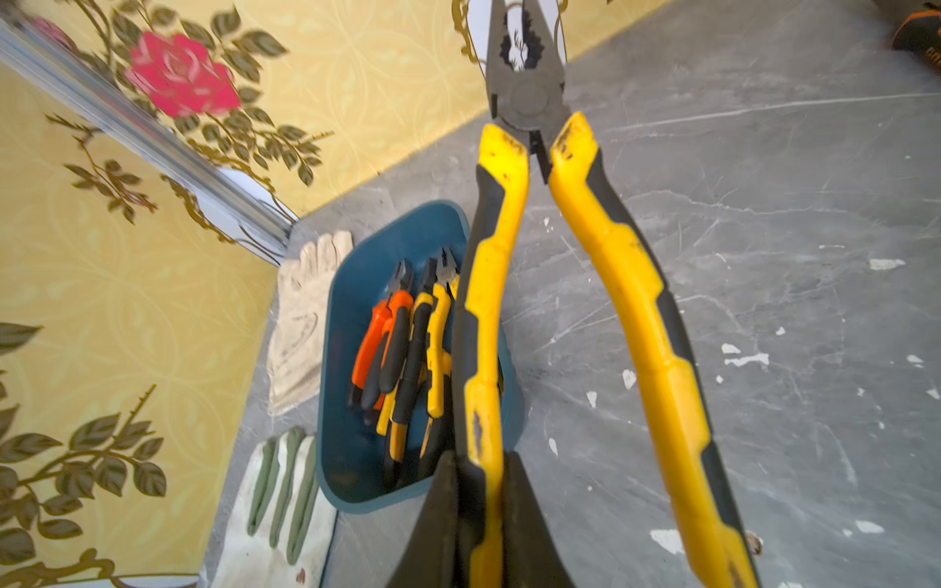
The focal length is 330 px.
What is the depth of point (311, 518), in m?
0.29
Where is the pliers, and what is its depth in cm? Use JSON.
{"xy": [537, 125], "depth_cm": 9.1}
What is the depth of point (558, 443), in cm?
24.0
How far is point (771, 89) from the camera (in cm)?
30.2
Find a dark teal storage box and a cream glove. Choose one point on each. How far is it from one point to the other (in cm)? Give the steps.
Dark teal storage box: pixel (433, 227), depth ≈ 35.6 cm
Cream glove: pixel (305, 276), depth ≈ 49.9 cm
Offset in the image plane ≈ 21.6 cm
Depth offset = 49.9 − 35.6 = 14.3 cm
Distance = √(offset in the image plane² + depth offset²) = √(21.6² + 14.3²) = 25.9 cm
